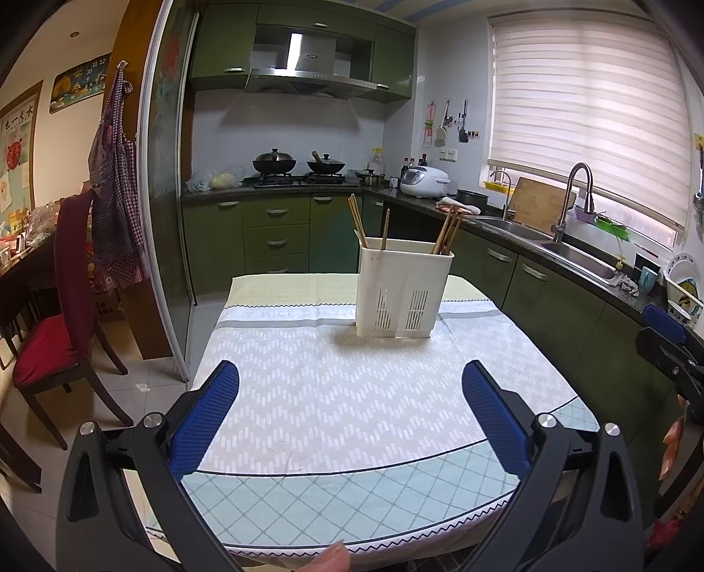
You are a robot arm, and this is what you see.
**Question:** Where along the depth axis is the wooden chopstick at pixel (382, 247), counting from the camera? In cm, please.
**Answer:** 39.8

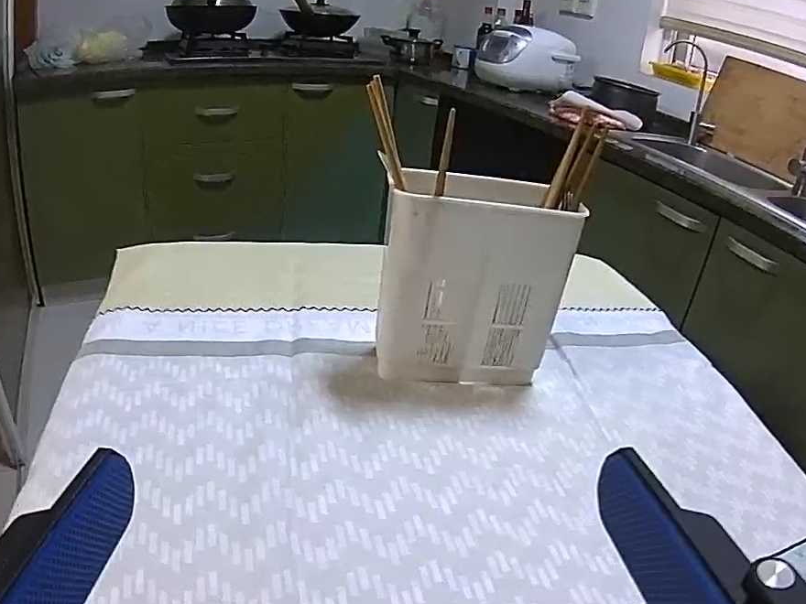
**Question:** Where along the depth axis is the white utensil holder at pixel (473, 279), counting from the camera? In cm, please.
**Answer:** 40.4

